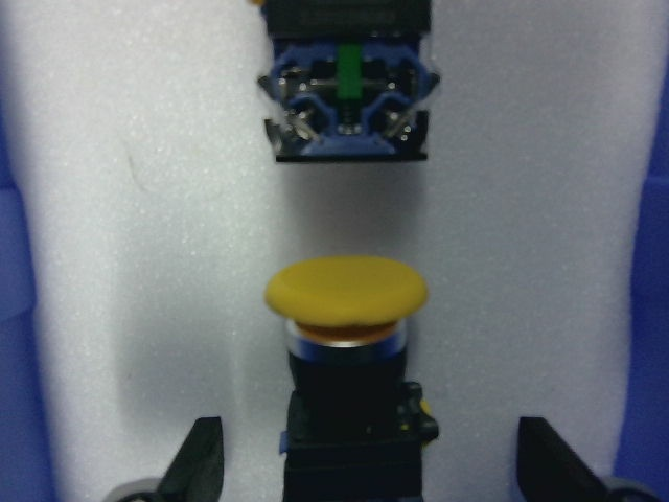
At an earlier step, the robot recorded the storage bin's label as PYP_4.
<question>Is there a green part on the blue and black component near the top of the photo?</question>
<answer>Yes, there is a green part in the middle of that component.</answer>
<question>How far from the camera would you say the spot at column 23, row 310 is?</question>
<answer>12.8 centimeters</answer>
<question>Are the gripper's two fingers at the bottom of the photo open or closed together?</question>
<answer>The two fingers are open, with a wide gap between them.</answer>
<question>Are the camera and the yellow-capped button at column 345, row 293 separated by more than 20 centimeters? Yes or no?</question>
<answer>no</answer>
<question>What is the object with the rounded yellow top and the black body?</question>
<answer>It appears to be a push button with a mushroom-shaped cap.</answer>
<question>Quick one: depth of the spot at column 483, row 101?</question>
<answer>12.7 centimeters</answer>
<question>Please determine how far apart the yellow-capped button at column 345, row 293 and the spot at column 65, row 63 are.</question>
<answer>9.0 centimeters</answer>
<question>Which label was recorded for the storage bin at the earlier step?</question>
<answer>PYP_4</answer>
